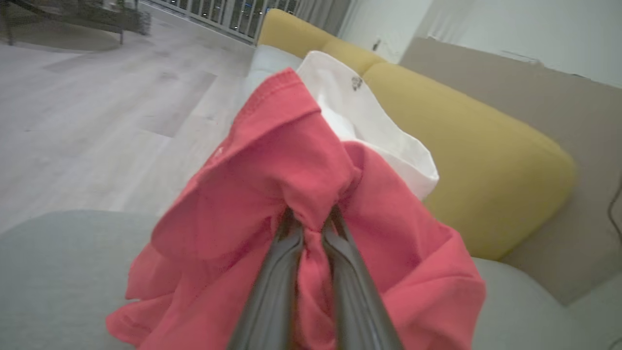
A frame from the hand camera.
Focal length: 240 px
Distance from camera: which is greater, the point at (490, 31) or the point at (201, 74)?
point at (201, 74)
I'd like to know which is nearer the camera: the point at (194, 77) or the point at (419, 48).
point at (419, 48)
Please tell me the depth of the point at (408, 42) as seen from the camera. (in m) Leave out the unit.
1.65
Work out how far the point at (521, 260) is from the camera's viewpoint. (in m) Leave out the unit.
0.72
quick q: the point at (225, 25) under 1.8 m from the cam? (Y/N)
N
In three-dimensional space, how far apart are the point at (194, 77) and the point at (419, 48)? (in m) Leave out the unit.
1.61
